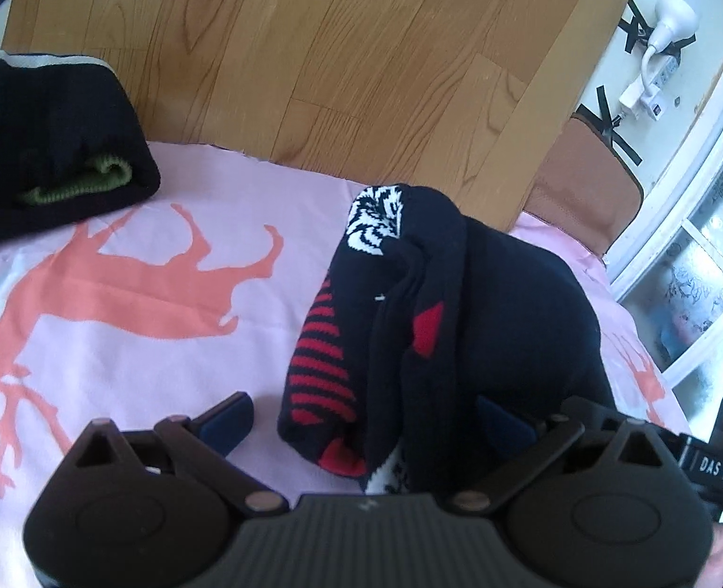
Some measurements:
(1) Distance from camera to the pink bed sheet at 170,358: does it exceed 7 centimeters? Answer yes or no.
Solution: Yes
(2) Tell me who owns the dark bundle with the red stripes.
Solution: Can't tell from the photo
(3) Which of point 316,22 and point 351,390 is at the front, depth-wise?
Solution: Point 351,390 is in front.
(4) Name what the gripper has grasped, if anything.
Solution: Nothing, its jaws are open
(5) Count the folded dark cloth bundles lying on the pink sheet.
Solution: Two
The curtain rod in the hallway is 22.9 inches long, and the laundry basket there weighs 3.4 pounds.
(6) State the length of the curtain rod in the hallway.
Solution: 22.9 inches
